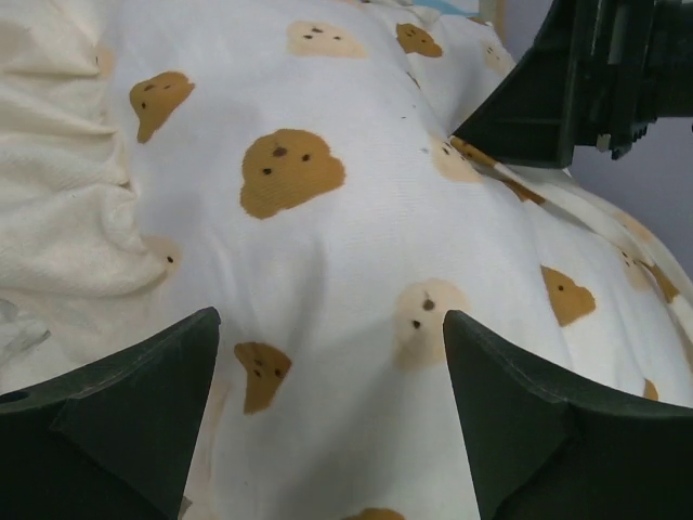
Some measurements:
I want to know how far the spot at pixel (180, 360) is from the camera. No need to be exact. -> 11 centimetres
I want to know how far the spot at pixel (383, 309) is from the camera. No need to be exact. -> 16 centimetres
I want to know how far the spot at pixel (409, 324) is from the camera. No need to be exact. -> 16 centimetres
